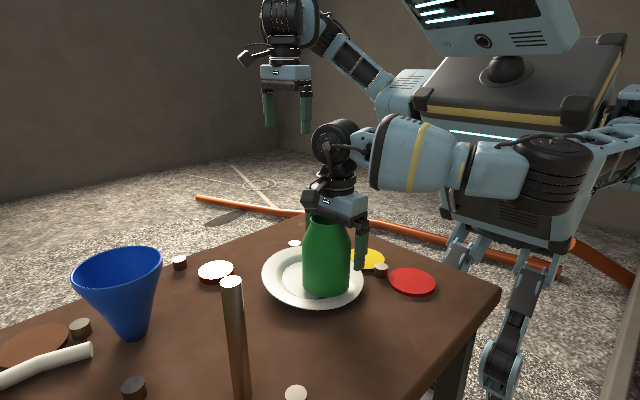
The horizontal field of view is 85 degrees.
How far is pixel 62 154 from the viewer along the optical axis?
341.0 centimetres

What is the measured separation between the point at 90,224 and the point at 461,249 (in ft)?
9.157

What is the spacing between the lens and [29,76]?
309.3 cm

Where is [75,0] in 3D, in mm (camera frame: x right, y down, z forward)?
(-2216, -1808, 3180)

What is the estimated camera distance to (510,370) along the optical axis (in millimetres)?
893

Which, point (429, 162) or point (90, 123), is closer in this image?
point (429, 162)

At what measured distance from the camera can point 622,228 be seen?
103.13 inches

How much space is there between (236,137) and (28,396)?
4.471 metres

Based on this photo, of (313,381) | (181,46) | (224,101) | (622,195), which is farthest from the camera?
(224,101)

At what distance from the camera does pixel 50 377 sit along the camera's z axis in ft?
1.609

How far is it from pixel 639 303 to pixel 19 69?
14.818 feet

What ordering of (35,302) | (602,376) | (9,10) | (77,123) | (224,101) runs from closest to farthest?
(602,376), (35,302), (9,10), (77,123), (224,101)

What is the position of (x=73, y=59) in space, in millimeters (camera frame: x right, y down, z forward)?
(-2305, -1314, 3280)

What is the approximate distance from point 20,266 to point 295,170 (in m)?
2.617

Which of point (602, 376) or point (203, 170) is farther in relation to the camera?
point (203, 170)

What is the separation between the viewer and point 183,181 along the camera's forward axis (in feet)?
12.304

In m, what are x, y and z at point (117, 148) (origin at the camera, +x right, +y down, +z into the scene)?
(-2.158, -0.549, 3.739)

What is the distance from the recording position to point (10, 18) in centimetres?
291.6

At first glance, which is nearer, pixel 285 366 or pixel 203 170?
pixel 285 366

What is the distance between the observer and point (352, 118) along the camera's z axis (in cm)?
416.8

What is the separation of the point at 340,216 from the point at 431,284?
0.244 m

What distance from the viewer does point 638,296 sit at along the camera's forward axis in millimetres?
1512

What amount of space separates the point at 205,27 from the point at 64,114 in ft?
5.820
